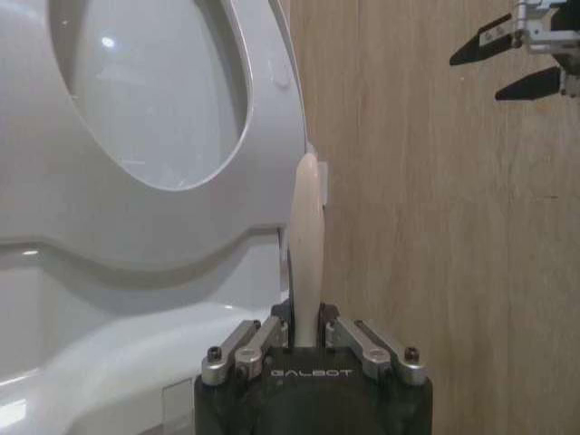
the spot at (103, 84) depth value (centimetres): 34
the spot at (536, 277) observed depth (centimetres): 46
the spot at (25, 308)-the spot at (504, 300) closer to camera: spot at (25, 308)
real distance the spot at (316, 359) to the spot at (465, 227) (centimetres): 51
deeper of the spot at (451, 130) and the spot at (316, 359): spot at (451, 130)
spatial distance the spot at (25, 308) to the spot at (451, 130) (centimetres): 64
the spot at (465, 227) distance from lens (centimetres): 53
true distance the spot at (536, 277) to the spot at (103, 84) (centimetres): 64
